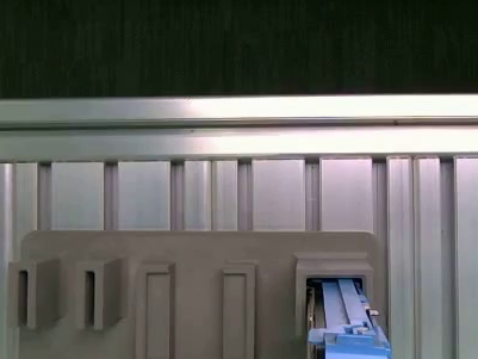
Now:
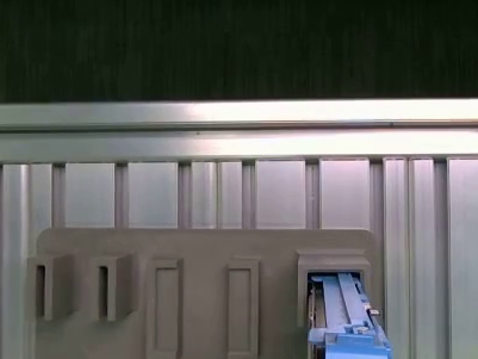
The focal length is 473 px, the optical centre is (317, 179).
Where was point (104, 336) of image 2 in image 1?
[92, 345]
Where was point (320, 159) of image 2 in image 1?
[320, 157]
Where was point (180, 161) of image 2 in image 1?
[173, 160]
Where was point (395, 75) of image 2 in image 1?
[396, 74]
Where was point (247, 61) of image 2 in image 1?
[246, 60]
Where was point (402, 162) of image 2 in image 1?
[406, 161]
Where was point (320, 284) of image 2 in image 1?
[319, 285]
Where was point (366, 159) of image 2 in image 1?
[369, 158]
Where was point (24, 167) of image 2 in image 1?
[8, 166]
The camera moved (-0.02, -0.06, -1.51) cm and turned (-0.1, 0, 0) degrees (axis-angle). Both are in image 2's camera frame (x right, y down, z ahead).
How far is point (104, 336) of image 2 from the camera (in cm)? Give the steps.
Same point in image 1: (92, 345)
Lens distortion: small
With the camera's turn undone = (92, 345) rotated by (0.1, 0, 0) degrees = (92, 344)
Shift in x = 92 - 104 = -12 px
Pixels from centre = 92 - 317 = -225 px
Depth = (focal length * move right - pixels from centre * move ahead) / shift = (473 * (-0.02) - (-225) * (-1.51)) / (-12) = (-9.46 - 339.75) / (-12) = -349.21 / (-12) = 29.1 cm
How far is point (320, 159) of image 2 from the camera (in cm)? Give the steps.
Same point in image 1: (320, 157)
Lens distortion: small
With the camera's turn undone = (320, 157) rotated by (0.1, 0, 0) degrees = (320, 156)
Shift in y = 156 - 159 = -3 px, too small to triangulate
Estimated depth ≈ 29.4 cm
